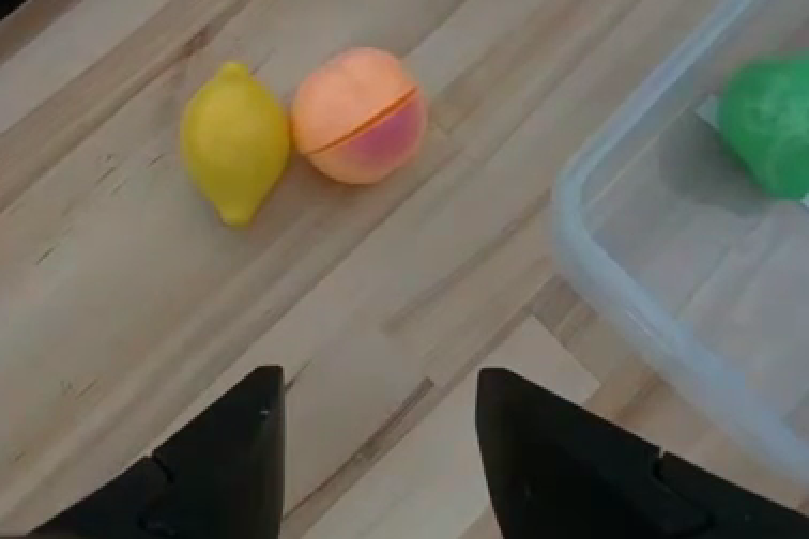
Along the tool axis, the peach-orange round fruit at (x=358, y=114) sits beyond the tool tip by seventeen centimetres.
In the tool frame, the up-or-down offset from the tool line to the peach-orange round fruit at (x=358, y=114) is three centimetres up.
